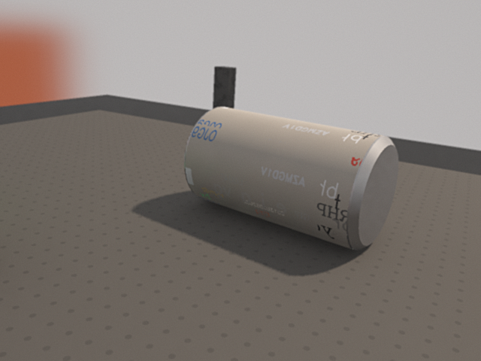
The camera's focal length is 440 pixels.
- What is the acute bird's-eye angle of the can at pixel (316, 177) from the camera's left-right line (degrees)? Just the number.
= 36
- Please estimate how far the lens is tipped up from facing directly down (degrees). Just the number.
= 72
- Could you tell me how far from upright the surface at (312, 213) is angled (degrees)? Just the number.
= 16
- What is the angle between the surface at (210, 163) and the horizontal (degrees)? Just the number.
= 83
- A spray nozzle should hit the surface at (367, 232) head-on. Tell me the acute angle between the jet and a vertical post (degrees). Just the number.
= 90
